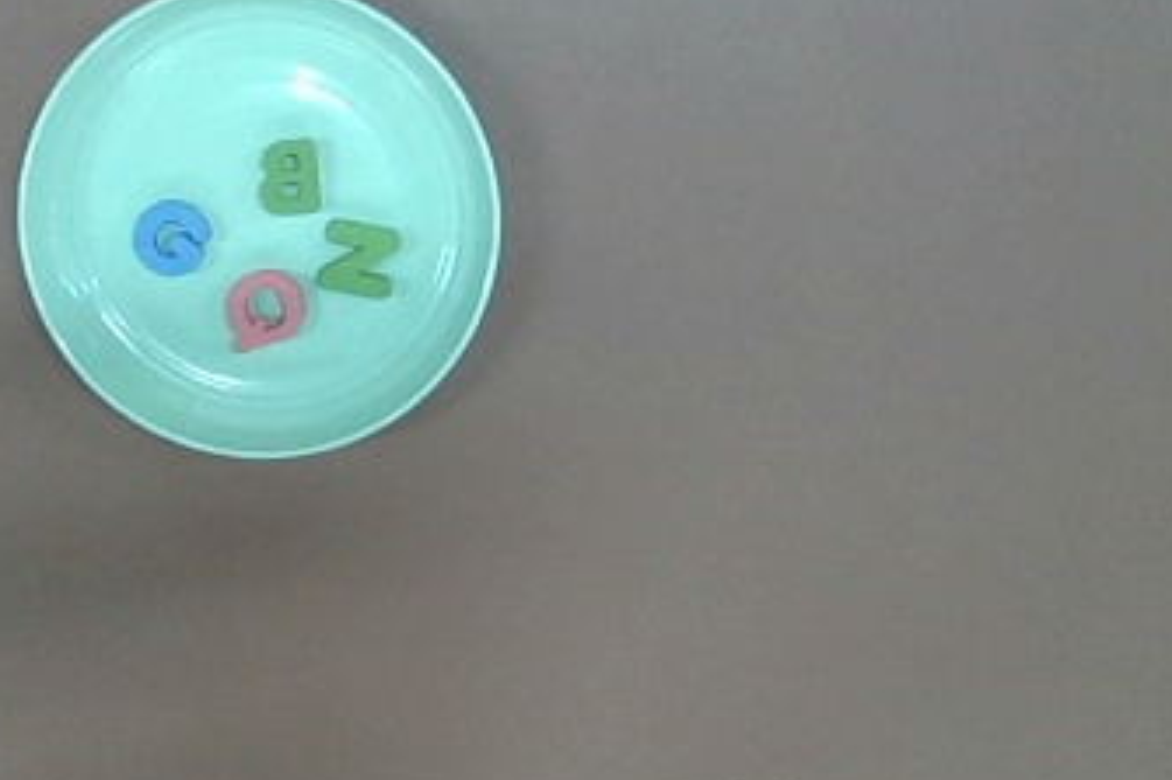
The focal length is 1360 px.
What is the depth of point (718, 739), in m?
0.623
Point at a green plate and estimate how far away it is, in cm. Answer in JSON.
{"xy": [134, 344], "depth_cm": 58.1}
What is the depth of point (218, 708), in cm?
62.3
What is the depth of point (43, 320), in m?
0.562
